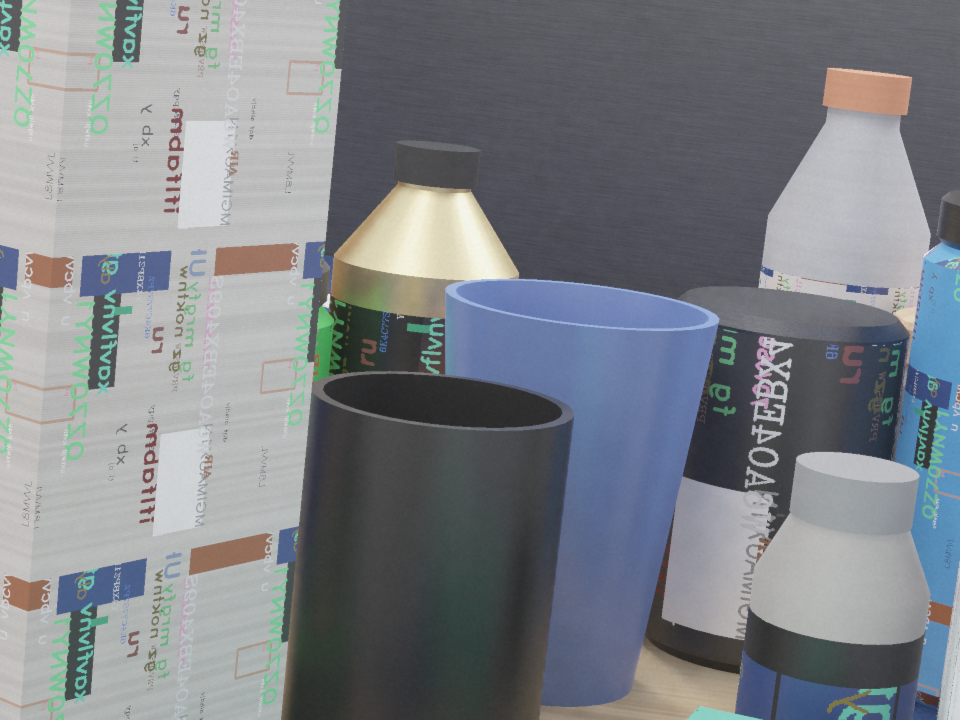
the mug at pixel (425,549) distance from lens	538 millimetres
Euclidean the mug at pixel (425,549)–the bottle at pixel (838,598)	99 millimetres
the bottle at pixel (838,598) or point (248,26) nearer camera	Point (248,26)
